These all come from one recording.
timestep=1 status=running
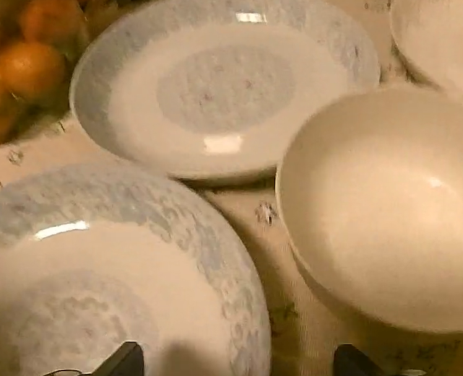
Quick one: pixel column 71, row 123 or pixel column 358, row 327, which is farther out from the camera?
pixel column 71, row 123
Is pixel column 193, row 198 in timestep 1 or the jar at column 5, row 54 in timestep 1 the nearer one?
pixel column 193, row 198 in timestep 1
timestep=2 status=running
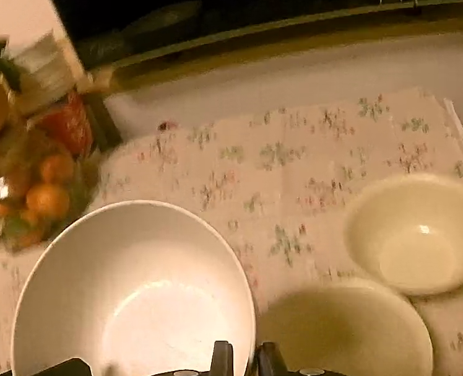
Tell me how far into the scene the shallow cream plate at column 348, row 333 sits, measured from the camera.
around 28.9 cm
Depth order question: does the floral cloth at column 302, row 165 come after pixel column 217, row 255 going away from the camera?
yes
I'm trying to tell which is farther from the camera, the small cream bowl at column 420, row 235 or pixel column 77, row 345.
the small cream bowl at column 420, row 235
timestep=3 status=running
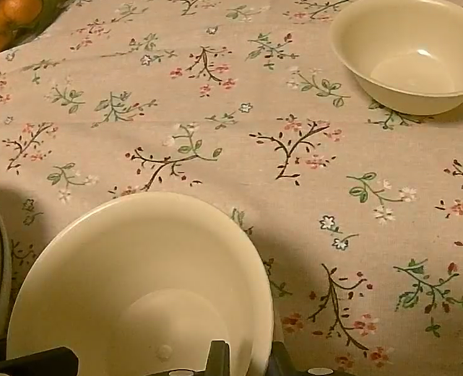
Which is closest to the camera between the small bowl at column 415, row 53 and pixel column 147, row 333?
pixel column 147, row 333
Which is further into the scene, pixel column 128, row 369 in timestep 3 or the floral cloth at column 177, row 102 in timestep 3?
the floral cloth at column 177, row 102 in timestep 3
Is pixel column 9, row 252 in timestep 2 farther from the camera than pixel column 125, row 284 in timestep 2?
yes
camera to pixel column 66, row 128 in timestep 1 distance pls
around 27.5 cm
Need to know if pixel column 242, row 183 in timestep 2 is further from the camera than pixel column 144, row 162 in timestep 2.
no
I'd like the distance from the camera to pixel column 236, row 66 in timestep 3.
around 34.6 cm
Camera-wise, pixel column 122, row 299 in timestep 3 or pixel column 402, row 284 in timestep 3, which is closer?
pixel column 122, row 299 in timestep 3
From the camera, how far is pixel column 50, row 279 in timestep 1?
around 21.1 cm
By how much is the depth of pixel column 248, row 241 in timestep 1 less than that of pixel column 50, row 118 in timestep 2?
29.9 cm
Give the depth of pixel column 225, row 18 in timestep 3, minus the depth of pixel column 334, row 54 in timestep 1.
10.9 cm
